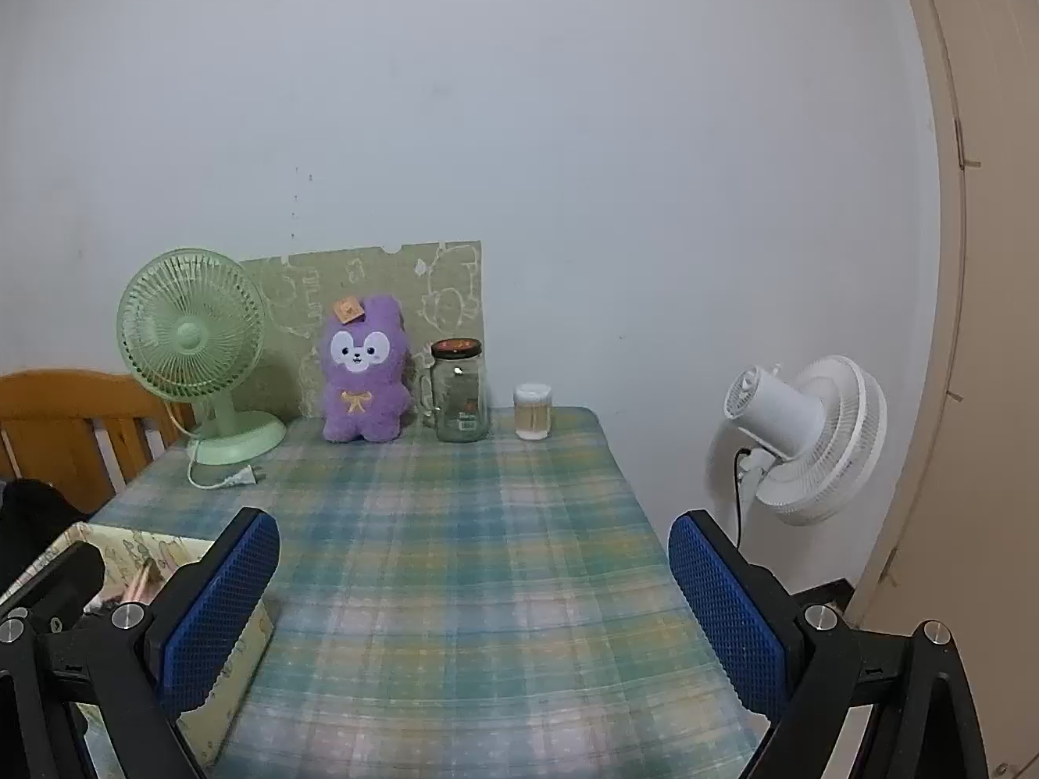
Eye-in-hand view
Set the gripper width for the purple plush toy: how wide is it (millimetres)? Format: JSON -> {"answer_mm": 121}
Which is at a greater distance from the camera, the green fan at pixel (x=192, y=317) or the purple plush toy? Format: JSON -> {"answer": "purple plush toy"}
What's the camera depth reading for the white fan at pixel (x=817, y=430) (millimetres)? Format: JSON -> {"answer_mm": 602}
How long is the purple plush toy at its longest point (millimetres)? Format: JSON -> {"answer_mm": 184}
